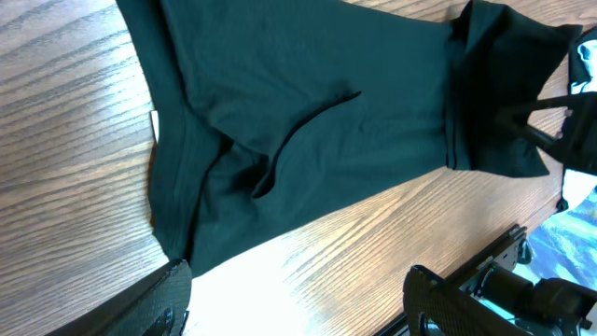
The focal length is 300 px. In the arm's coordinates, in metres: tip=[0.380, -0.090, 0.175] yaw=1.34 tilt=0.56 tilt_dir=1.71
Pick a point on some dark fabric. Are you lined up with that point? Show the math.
Dark fabric: pixel (326, 97)
Spot straight below the gripper: (186, 158)
Error right in the image: about 0.137 m
Error up in the image: about 0.048 m
Image right, in the arm's axes = (cos(yaw), sin(yaw)) = (cos(1.34), sin(1.34)) = (0.229, 0.973)
Image up, in the arm's axes = (-sin(yaw), cos(yaw)) = (-0.973, 0.229)
Move = error right * image right + error up * image up = 0.137 * (0.229, 0.973) + 0.048 * (-0.973, 0.229) = (-0.015, 0.144) m
Goal = tip + move = (0.380, -0.090) + (-0.015, 0.144) = (0.365, 0.054) m
Distance to move = sqrt((-0.015)^2 + 0.144^2) = 0.145 m
Lined up (within 0.02 m)? 0.145 >= 0.02, so no
